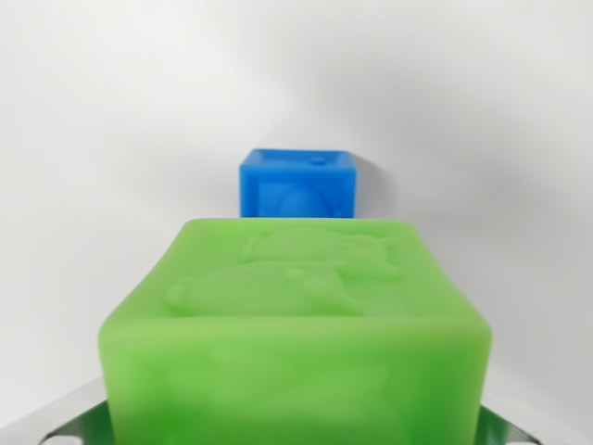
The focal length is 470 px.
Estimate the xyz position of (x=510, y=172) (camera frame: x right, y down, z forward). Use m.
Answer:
(0.117, -0.029, 0.266)

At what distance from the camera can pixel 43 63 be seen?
252 millimetres

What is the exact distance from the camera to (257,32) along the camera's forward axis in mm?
247

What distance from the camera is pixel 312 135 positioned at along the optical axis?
0.261 m

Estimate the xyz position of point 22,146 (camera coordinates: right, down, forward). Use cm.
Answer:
(-15.7, -4.3, 26.4)

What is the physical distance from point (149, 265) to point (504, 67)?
0.229 meters

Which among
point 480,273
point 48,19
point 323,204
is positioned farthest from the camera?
point 480,273

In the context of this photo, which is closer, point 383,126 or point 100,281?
point 383,126

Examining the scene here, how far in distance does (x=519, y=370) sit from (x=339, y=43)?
23.0 cm

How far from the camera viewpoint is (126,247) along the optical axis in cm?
28.0

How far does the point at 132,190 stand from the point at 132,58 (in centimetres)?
7.2

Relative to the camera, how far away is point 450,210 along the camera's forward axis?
0.273 metres

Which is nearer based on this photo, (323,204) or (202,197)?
(323,204)

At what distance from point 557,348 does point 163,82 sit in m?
0.285

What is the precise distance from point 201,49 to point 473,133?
154mm

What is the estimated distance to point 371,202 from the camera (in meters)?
0.272

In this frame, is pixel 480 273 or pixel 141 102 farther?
pixel 480 273

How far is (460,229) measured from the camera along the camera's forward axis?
27.6cm

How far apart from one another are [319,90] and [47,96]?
5.80 inches

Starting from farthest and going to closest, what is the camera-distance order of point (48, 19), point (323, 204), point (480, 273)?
point (480, 273), point (48, 19), point (323, 204)

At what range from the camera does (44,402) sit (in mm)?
310

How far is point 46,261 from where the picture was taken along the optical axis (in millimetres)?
282

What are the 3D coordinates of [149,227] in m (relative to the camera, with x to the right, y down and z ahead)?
(-0.090, 0.002, 0.276)
